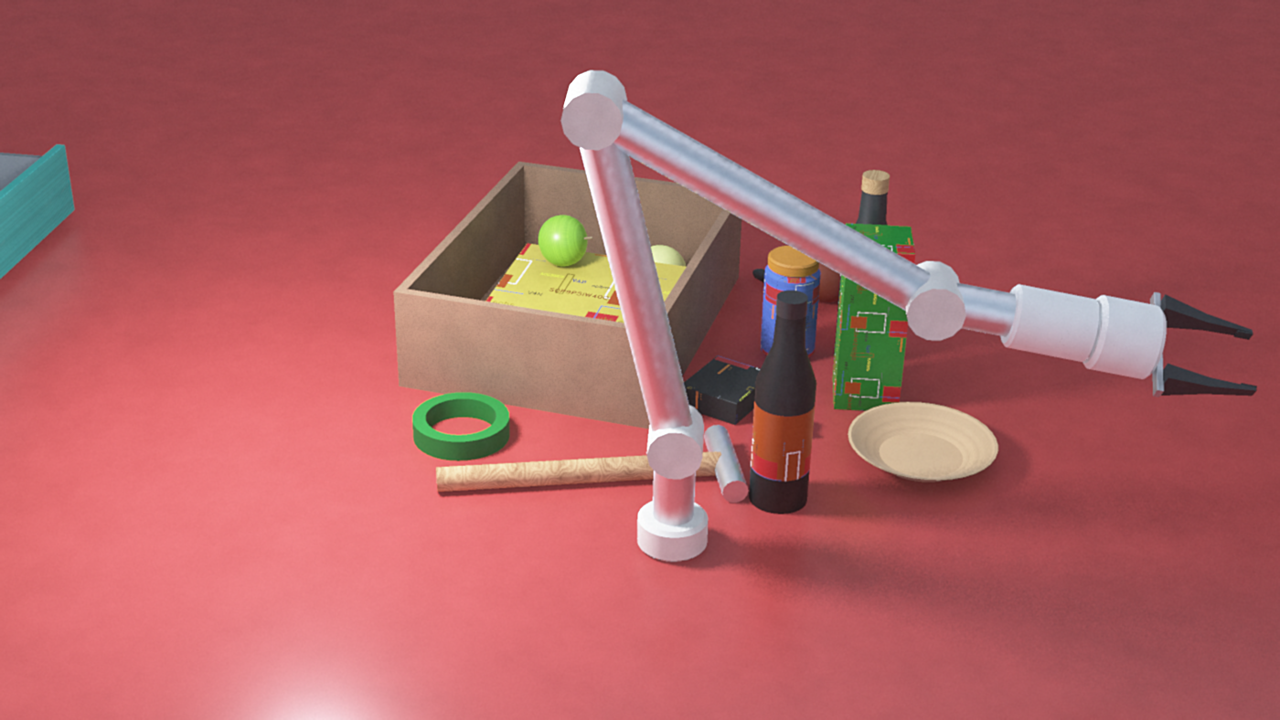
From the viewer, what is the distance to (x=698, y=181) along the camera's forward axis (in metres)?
1.47

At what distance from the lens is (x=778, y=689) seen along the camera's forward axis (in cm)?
148.6

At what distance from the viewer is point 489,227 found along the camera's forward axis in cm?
211.4

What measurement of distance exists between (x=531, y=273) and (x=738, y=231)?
281 mm

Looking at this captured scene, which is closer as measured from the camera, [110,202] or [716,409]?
[716,409]

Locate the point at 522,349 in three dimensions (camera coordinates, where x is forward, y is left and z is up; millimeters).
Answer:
(1864, 128, 12)

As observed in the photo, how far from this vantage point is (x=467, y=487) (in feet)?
5.71

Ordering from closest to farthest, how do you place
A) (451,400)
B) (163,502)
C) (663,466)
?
(663,466), (163,502), (451,400)

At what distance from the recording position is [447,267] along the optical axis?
6.547ft

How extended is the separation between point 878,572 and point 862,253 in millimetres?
332

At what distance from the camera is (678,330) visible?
6.276 ft

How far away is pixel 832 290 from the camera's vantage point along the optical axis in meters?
2.11

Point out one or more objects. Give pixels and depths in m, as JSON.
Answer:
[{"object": "box", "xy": [723, 389], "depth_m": 1.888}]

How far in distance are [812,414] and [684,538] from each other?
182 millimetres

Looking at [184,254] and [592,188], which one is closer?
[592,188]

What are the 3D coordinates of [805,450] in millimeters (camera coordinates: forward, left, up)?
(1699, -165, -90)

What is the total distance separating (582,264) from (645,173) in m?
0.47

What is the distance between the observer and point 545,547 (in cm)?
166.5
